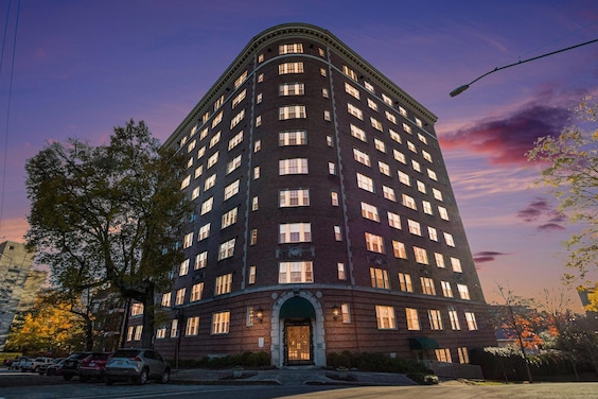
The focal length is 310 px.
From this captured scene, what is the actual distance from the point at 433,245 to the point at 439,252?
1.30m

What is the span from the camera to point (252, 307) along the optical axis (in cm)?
2472

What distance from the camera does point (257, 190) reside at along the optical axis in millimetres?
28972

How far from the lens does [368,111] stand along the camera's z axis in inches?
1555

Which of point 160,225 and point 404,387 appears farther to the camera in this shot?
point 160,225

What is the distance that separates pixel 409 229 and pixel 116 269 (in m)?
28.3

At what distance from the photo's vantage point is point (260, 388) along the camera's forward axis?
13967 millimetres

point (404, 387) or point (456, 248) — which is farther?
point (456, 248)

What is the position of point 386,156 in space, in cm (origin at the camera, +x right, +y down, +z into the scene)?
(1054, -524, 3797)

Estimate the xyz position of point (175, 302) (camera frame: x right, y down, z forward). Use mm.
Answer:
(-14129, 11761, 36115)

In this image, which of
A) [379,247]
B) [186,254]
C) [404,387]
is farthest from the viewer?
[186,254]

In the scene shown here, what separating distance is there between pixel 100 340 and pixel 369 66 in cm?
6554

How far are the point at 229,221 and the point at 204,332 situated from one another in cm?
1038

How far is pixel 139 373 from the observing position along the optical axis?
1586cm

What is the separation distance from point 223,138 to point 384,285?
2552cm

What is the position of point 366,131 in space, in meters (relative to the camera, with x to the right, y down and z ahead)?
(7.91, -8.10, 36.89)

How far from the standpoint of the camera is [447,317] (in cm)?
3354

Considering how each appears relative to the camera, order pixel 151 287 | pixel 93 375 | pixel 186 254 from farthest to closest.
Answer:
pixel 186 254
pixel 151 287
pixel 93 375

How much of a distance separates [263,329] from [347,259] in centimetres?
848

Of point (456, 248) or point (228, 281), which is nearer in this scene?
point (228, 281)

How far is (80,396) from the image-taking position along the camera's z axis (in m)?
11.0

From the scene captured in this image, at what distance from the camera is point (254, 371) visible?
65.1ft

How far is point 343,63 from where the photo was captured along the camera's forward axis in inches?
1573
